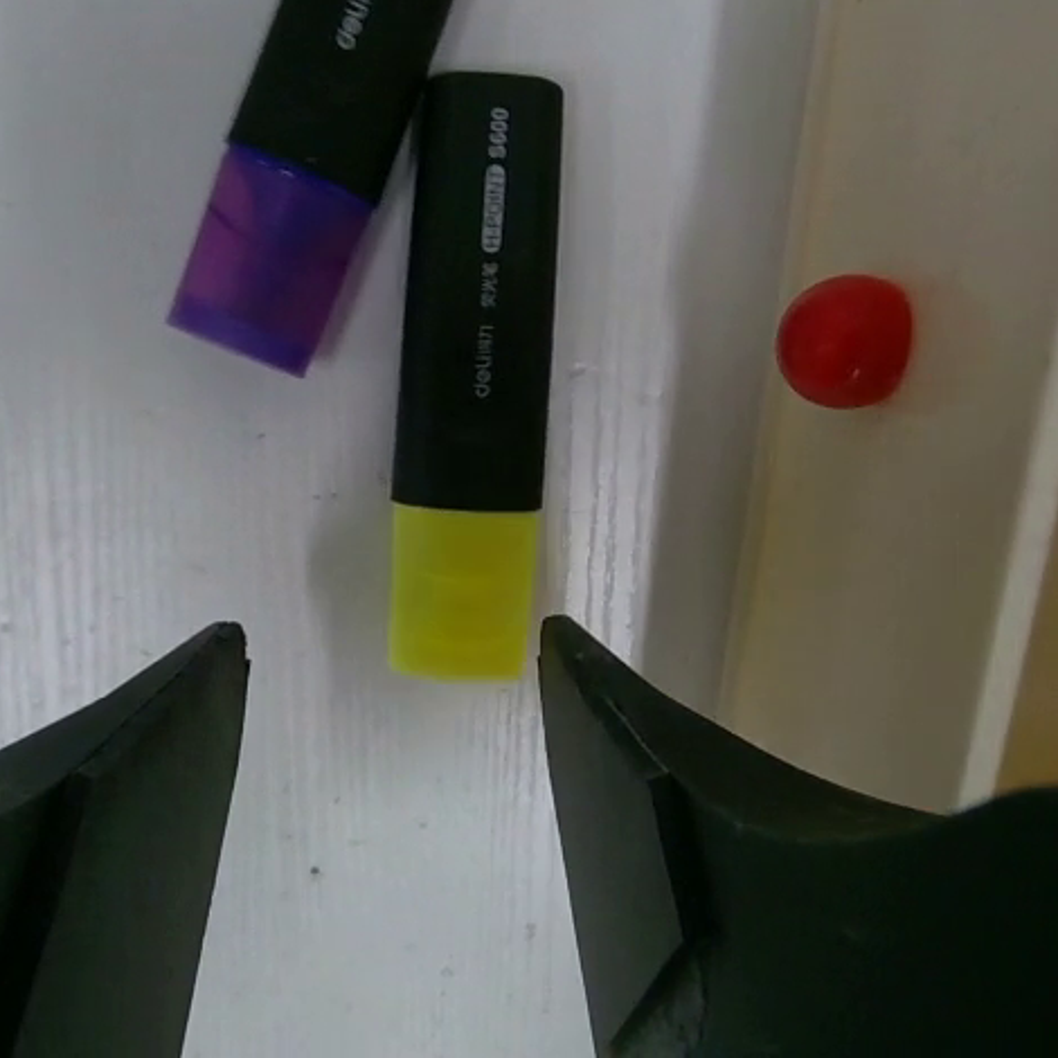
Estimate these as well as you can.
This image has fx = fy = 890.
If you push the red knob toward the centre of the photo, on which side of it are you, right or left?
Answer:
right
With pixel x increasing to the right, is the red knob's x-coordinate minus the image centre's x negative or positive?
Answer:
positive
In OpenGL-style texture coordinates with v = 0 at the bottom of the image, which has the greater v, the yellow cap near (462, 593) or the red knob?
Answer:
the red knob
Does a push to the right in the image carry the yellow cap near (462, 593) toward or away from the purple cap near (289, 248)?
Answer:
away from
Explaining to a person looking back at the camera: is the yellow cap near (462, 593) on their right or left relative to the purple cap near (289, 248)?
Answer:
left
